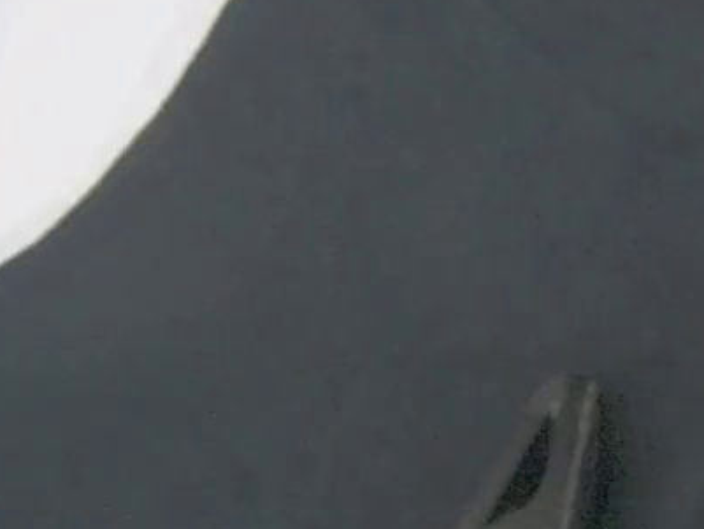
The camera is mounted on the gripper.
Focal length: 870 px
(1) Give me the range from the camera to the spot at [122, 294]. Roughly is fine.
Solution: Approx. 16 cm
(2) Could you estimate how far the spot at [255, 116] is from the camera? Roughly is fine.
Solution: Approx. 15 cm
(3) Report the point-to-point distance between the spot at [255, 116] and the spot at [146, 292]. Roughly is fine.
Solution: Approx. 3 cm
